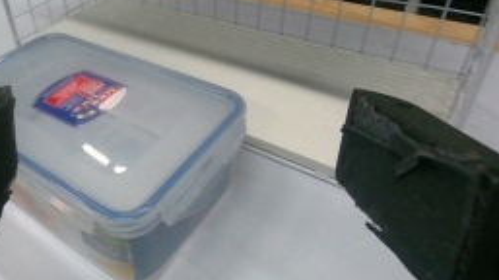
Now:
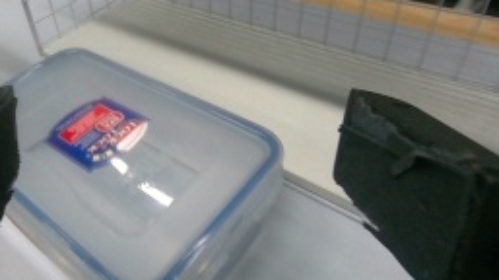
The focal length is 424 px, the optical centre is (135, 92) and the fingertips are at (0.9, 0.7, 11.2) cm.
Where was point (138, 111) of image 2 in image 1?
[117, 80]
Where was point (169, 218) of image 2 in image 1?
[147, 160]
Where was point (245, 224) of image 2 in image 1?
[214, 164]
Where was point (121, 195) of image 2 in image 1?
[104, 144]
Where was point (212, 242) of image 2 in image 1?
[186, 176]
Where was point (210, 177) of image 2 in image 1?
[182, 129]
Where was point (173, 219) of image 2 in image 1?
[150, 160]
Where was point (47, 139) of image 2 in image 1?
[34, 104]
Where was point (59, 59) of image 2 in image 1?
[40, 43]
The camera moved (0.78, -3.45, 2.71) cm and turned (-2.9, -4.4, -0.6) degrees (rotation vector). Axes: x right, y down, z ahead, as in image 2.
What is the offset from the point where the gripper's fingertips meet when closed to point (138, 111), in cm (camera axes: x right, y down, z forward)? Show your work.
In image 1: (117, 80)
Lens distortion: small
Corrected for the turn = (117, 80) rotated by (2.9, 4.4, 0.6) degrees = (150, 58)
Disparity in y = 58 - 111 = -53 px
Pixels from centre = 58 - 92 = -34 px
Depth = (focal length * move down - pixels from centre * move ahead) / disparity = (424 * (-3.45) - (-34) * 2.71) / (-53) = (-1462.8 - (-92.14)) / (-53) = -1370.66 / (-53) = 25.9 cm
Right of the camera = (x - centre x) * depth / focal length = (138 - 135) * 25.9 / 424 = 0.2 cm
Down from the camera = (y - centre y) * depth / focal length = (111 - 92) * 25.9 / 424 = 1.2 cm
From the fingertips = (right, down, depth) - fingertips = (0.2, 1.2, 25.9) - (0.9, 0.7, 11.2) = (-0.7, 0.5, 14.7) cm
Would closing now pinch that exact spot? no
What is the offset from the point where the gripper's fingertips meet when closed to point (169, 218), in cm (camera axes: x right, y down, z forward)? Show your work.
In image 1: (147, 160)
Lens distortion: small
Corrected for the turn = (147, 160) rotated by (2.9, 4.4, 0.6) degrees = (179, 139)
Disparity in y = 139 - 218 = -79 px
Pixels from centre = 139 - 92 = 47 px
Depth = (focal length * move down - pixels from centre * move ahead) / disparity = (424 * (-3.45) - 47 * 2.71) / (-79) = (-1462.8 - 127.37) / (-79) = -1590.17 / (-79) = 20.1 cm
Right of the camera = (x - centre x) * depth / focal length = (169 - 135) * 20.1 / 424 = 1.6 cm
Down from the camera = (y - centre y) * depth / focal length = (218 - 92) * 20.1 / 424 = 6.0 cm
From the fingertips = (right, down, depth) - fingertips = (1.6, 6.0, 20.1) - (0.9, 0.7, 11.2) = (0.7, 5.3, 8.9) cm
Would closing now pinch that exact spot? no
